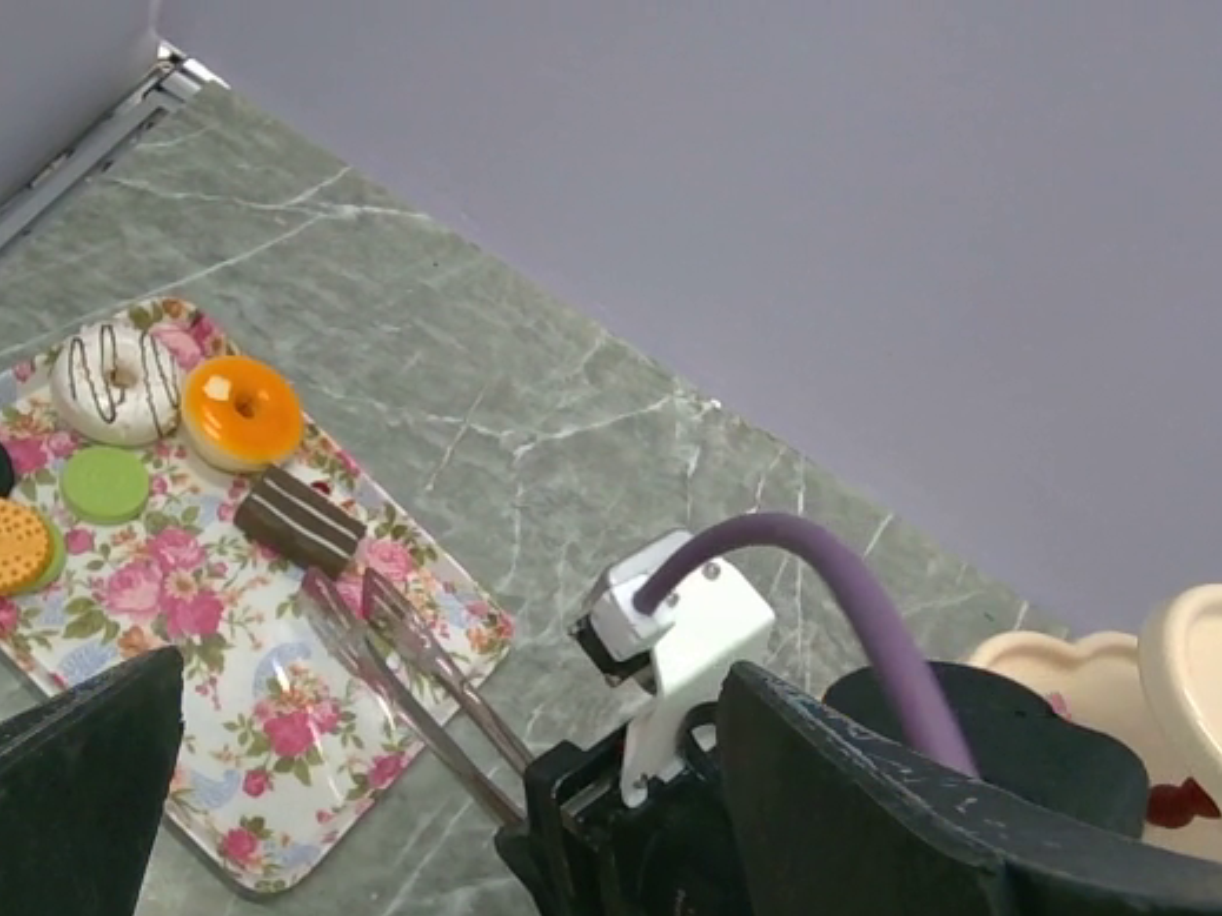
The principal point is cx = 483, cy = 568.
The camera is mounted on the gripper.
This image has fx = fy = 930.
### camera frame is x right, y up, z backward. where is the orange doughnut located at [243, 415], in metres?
(-0.135, 0.086, -0.519)

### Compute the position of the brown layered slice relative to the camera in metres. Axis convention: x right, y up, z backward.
(-0.109, 0.029, -0.497)

